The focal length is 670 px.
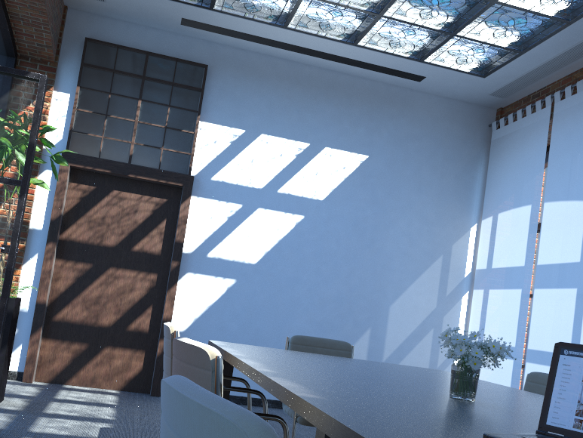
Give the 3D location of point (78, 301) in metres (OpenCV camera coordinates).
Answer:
(-2.29, 0.89, 7.17)

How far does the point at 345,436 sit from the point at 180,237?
5937mm

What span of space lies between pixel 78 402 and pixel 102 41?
3827 millimetres

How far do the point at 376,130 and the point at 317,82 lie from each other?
0.91m

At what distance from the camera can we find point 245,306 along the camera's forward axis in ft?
24.7

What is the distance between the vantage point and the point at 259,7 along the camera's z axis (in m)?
6.77

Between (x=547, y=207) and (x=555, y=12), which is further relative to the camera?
(x=547, y=207)

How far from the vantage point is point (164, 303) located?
737 cm

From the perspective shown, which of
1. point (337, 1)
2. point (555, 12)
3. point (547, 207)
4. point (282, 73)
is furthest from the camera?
point (282, 73)

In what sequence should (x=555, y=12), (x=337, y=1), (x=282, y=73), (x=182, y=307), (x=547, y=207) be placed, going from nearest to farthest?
(x=555, y=12) → (x=337, y=1) → (x=547, y=207) → (x=182, y=307) → (x=282, y=73)

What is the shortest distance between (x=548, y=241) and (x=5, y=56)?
5.87m

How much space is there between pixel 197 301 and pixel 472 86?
13.2 ft

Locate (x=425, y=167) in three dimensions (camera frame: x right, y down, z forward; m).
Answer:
(1.64, -0.63, 8.20)

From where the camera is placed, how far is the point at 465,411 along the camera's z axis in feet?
7.61

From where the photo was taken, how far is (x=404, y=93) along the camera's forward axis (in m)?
8.25

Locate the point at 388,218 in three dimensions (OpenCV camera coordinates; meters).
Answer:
(1.17, 0.00, 8.02)

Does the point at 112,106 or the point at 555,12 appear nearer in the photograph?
the point at 555,12

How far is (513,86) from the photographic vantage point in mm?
7668

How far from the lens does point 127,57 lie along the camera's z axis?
7483 millimetres

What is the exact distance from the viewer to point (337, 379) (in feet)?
9.49

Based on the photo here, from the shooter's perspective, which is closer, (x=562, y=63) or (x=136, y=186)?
(x=562, y=63)

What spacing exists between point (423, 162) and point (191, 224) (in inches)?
115

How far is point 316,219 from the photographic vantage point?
7.82 metres
